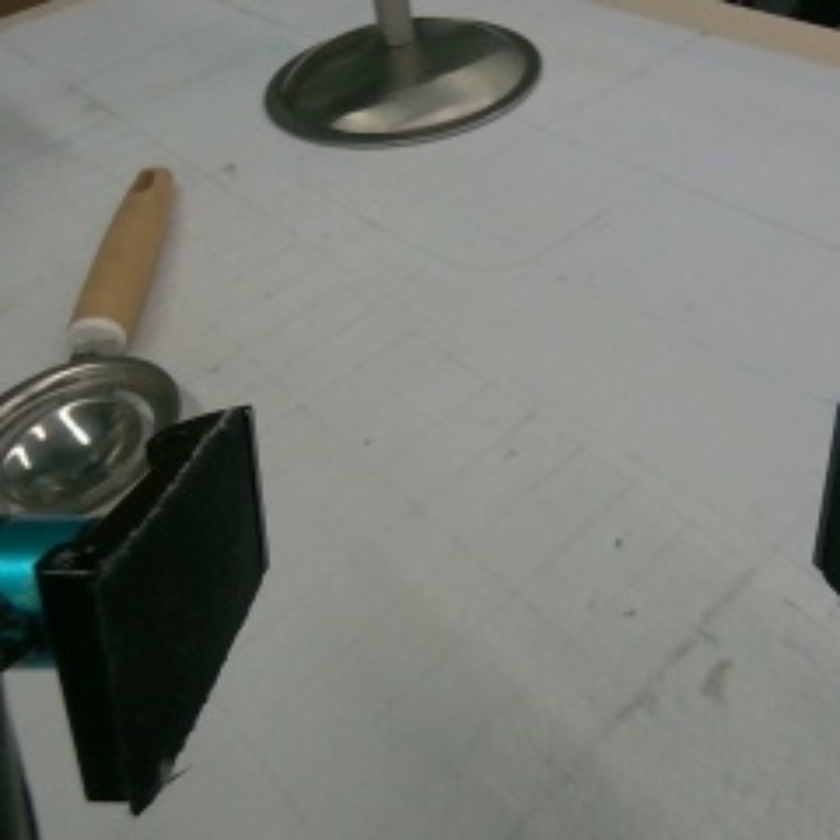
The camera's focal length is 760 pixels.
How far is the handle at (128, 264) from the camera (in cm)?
27.1
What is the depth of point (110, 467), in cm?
22.7
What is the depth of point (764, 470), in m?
0.207
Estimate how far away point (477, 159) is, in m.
0.339
